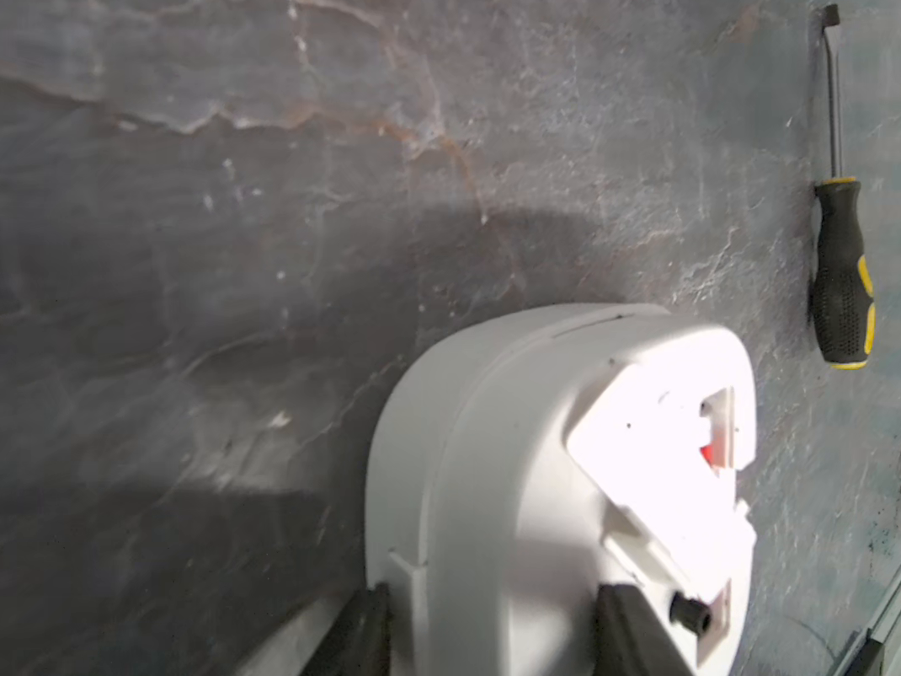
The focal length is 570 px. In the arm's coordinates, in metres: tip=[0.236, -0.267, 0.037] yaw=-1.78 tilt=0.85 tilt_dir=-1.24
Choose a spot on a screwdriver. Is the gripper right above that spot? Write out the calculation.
Screwdriver: pixel (842, 286)
Spot straight below the gripper: (481, 624)
Offset right in the image ≈ 0.237 m
Offset up in the image ≈ 0.046 m
Image right, in the arm's axes = (cos(yaw), sin(yaw)) = (cos(-1.78), sin(-1.78)) = (-0.208, -0.978)
Image up, in the arm's axes = (-sin(yaw), cos(yaw)) = (0.978, -0.208)
Move = offset right × image right + offset up × image up = 0.237 × (-0.208, -0.978) + 0.046 × (0.978, -0.208) = (-0.004, -0.241) m
Target = tip + move = (0.236, -0.267) + (-0.004, -0.241) = (0.232, -0.508) m
Distance to move = √((-0.004)² + (-0.241)²) = 0.241 m
Lined up (within 0.02 m)? 0.241 ≥ 0.02, so no
